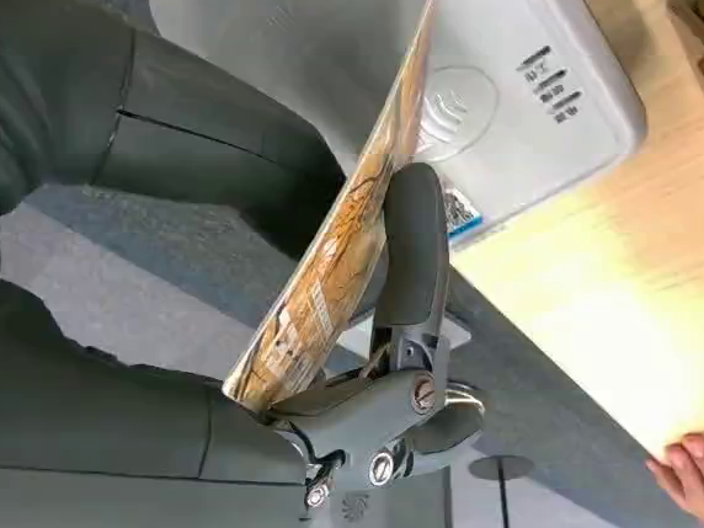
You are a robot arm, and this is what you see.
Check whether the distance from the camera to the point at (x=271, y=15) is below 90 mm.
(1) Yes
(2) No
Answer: 2
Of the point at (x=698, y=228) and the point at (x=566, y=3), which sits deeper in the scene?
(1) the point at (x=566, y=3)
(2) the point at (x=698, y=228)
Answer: 2
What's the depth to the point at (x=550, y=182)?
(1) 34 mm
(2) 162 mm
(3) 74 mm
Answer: 2
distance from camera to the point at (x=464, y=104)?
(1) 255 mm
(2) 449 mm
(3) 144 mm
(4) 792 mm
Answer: 3
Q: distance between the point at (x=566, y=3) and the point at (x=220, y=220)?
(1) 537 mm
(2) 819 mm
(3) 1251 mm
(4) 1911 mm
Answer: 3
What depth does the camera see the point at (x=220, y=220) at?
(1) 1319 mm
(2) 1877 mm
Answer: 1
